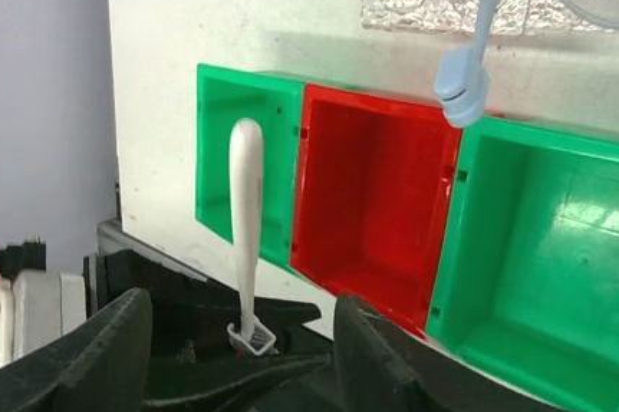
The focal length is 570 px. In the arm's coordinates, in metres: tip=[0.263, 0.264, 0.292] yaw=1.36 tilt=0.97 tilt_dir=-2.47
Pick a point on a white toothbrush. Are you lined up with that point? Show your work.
White toothbrush: pixel (252, 336)
Spot straight below the gripper: (607, 163)
Error right in the image: about -0.093 m
Error up in the image: about -0.080 m
Image right, in the arm's axes = (cos(yaw), sin(yaw)) = (cos(1.36), sin(1.36)) = (0.209, 0.978)
Image up, in the arm's axes = (-sin(yaw), cos(yaw)) = (-0.978, 0.209)
Move = error right * image right + error up * image up = -0.093 * (0.209, 0.978) + (-0.080) * (-0.978, 0.209) = (0.059, -0.108) m
Target = tip + move = (0.263, 0.264) + (0.059, -0.108) = (0.322, 0.156) m
Length of the move = sqrt(0.059^2 + (-0.108)^2) = 0.123 m
Lined up (within 0.02 m)? 0.123 >= 0.02, so no
